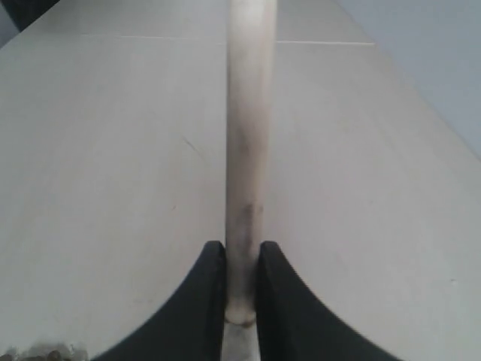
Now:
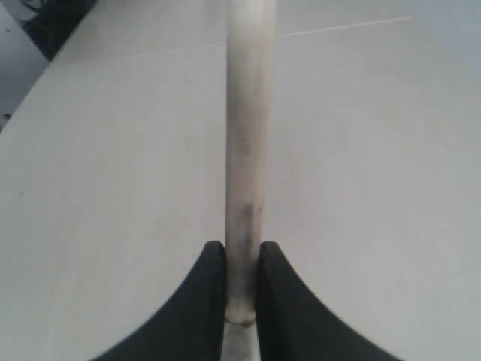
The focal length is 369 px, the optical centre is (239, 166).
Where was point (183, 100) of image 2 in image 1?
[153, 76]
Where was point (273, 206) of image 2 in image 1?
[222, 175]
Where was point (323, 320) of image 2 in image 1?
on the gripper
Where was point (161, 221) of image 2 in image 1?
[107, 175]
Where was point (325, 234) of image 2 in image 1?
[266, 204]
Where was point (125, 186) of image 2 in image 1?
[78, 141]
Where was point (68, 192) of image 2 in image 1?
[18, 139]
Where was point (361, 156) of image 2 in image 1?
[312, 144]
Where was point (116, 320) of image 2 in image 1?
[41, 256]
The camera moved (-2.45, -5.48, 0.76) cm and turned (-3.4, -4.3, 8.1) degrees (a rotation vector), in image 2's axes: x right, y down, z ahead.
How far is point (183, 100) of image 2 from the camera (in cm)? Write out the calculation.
In image 1: (153, 76)
Lens distortion: small
With the camera's turn undone = (153, 76) rotated by (3.4, 4.3, -8.1) degrees = (167, 65)
Parallax in y = 65 − 100 = -35 px
Pixels from centre = 65 − 166 = -101 px
Depth = (focal length × move down − pixels from centre × move ahead) / parallax = (369 × (-5.48) − (-101) × 0.76) / (-35) = (-2022.12 − (-76.76)) / (-35) = -1945.36 / (-35) = 55.6 cm
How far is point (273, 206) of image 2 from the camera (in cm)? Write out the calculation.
In image 1: (222, 175)
Lens distortion: small
With the camera's turn undone = (222, 175) rotated by (3.4, 4.3, -8.1) degrees = (250, 154)
Parallax in y = 154 − 206 = -52 px
Pixels from centre = 154 − 166 = -12 px
Depth = (focal length × move down − pixels from centre × move ahead) / parallax = (369 × (-5.48) − (-12) × 0.76) / (-52) = (-2022.12 − (-9.12)) / (-52) = -2013 / (-52) = 38.7 cm
